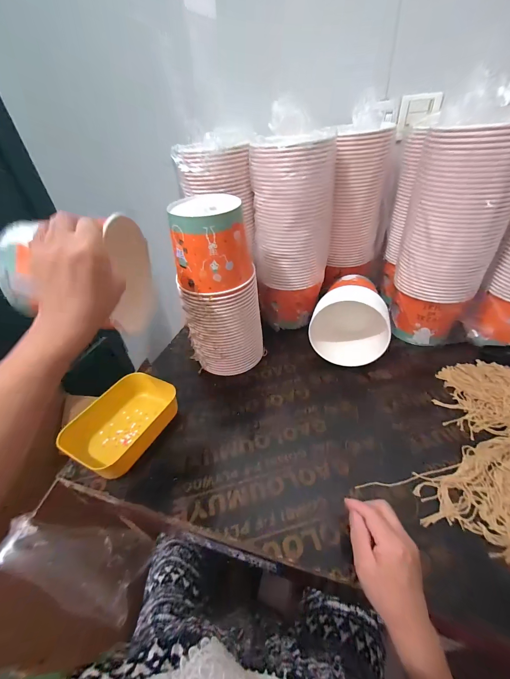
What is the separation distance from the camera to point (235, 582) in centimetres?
54.9

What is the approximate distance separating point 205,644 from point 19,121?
5.131 ft

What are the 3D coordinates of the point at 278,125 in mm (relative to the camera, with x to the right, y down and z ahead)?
(57, -521, 658)

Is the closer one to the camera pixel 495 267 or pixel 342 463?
pixel 342 463

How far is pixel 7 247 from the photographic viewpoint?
333mm

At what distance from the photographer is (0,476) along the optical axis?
0.27 meters

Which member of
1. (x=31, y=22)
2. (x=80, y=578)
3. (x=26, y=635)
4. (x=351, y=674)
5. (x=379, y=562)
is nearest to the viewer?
(x=379, y=562)

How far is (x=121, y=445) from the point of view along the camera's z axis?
20.32 inches

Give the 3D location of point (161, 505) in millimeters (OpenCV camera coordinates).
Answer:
(-149, 267, 434)

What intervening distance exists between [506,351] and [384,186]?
1.603 ft

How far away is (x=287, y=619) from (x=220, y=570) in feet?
0.53

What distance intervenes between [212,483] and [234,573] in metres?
0.27

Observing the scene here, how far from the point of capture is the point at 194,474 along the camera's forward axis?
463 mm

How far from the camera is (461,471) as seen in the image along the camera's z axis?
1.393ft

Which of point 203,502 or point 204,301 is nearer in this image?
point 203,502

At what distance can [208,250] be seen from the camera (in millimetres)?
461

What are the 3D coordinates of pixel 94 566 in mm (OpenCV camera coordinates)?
(-341, 484, 577)

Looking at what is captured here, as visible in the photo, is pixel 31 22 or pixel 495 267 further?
pixel 31 22

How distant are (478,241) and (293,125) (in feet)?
1.60

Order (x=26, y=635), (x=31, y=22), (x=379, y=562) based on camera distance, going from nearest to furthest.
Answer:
(x=379, y=562) < (x=26, y=635) < (x=31, y=22)

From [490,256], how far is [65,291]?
707mm

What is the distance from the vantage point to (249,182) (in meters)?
0.58

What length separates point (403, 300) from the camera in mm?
632
